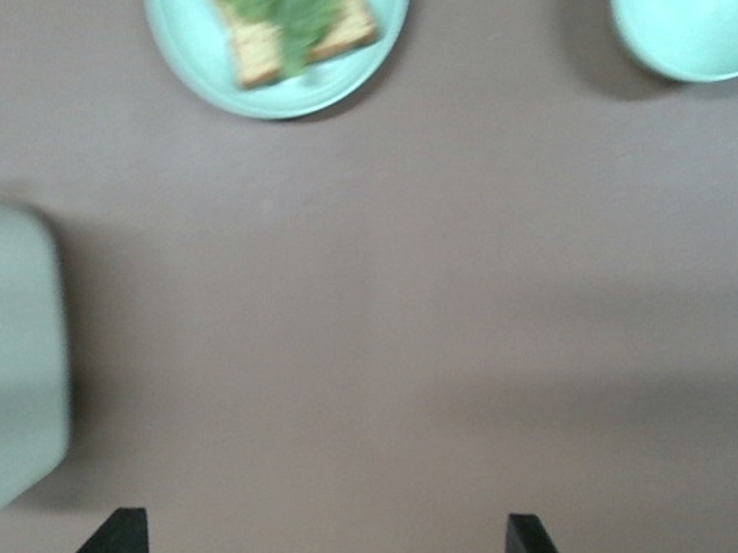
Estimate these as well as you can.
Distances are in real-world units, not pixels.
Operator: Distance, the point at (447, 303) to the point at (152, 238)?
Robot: 26.1cm
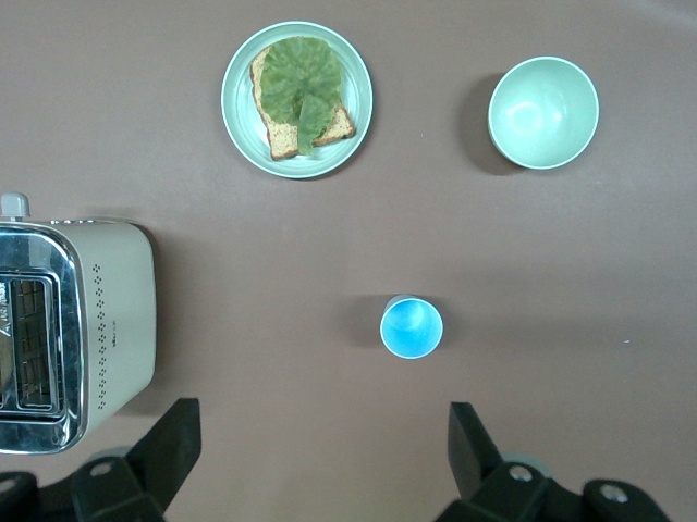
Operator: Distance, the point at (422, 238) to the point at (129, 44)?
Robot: 48.0cm
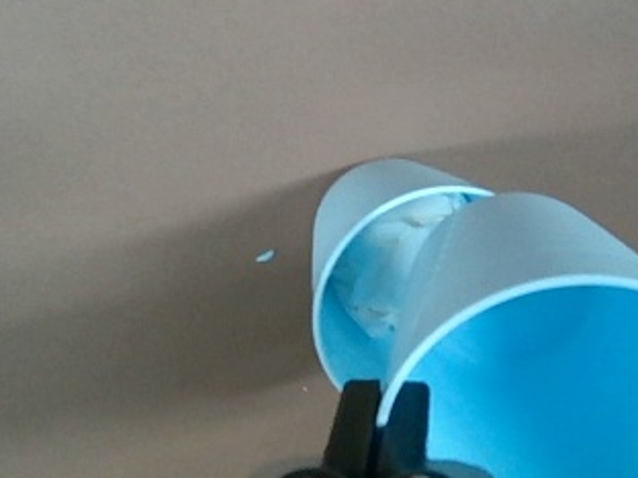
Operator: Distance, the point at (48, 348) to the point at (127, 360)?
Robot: 2.8cm
